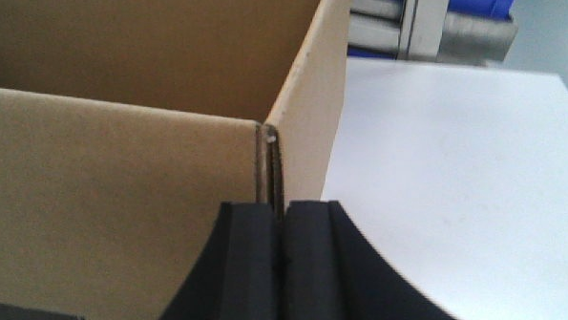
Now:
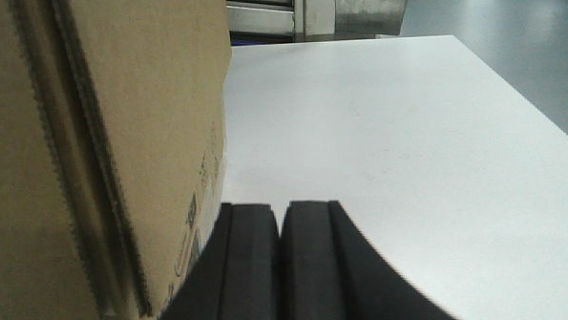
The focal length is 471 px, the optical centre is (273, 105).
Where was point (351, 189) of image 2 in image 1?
[428, 232]
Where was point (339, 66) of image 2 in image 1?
[436, 95]
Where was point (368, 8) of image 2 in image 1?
[476, 33]
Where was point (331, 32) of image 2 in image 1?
[434, 54]
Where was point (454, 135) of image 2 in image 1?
[536, 194]
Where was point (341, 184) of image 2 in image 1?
[419, 225]
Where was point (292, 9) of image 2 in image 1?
[399, 26]
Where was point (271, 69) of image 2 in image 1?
[370, 87]
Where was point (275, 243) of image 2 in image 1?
on the gripper
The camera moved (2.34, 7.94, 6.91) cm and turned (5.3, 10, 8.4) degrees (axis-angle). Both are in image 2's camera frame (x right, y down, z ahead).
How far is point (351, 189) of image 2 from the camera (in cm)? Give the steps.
Match in image 1: (428, 232)
Lens distortion: small
Corrected for the turn = (428, 232) rotated by (-5.3, -10, -8.4) degrees = (364, 255)
Shift in y = 255 - 189 = 66 px
Pixels from centre = 255 - 105 = 150 px
Depth = (focal length × move down - pixels from centre × move ahead) / shift = (471 × 7.94 - 150 × 6.91) / 66 = (3739.74 - 1036.5) / 66 = 2703.24 / 66 = 41.0 cm
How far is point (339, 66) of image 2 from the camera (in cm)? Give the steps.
Match in image 1: (436, 95)
Lens distortion: small
Corrected for the turn = (436, 95) rotated by (-5.3, -10, -8.4) degrees = (349, 121)
Shift in y = 121 - 66 = 55 px
Pixels from centre = 121 - 105 = 16 px
Depth = (focal length × move down - pixels from centre × move ahead) / shift = (471 × 7.94 - 16 × 6.91) / 55 = (3739.74 - 110.56) / 55 = 3629.18 / 55 = 66.0 cm
